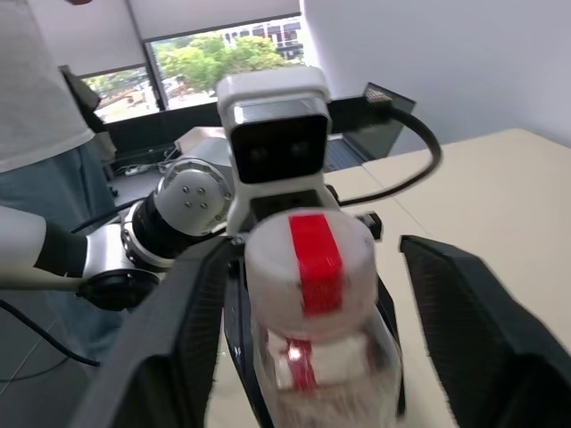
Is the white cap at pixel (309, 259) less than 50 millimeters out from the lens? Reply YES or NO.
NO
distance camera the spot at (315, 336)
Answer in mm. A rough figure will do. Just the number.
90
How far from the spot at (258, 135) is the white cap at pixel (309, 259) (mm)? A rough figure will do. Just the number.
67
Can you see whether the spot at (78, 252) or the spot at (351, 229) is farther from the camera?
spot at (78, 252)
